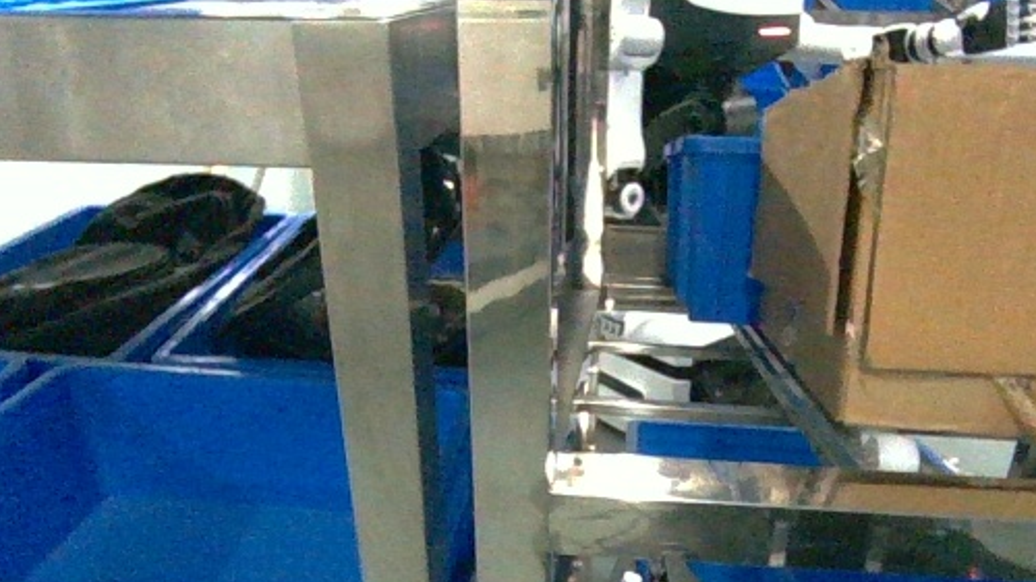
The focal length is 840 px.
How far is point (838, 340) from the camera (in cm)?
47.8
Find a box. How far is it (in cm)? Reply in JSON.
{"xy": [987, 235], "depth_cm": 42.3}
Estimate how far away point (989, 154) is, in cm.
41.2
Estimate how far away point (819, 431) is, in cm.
51.1
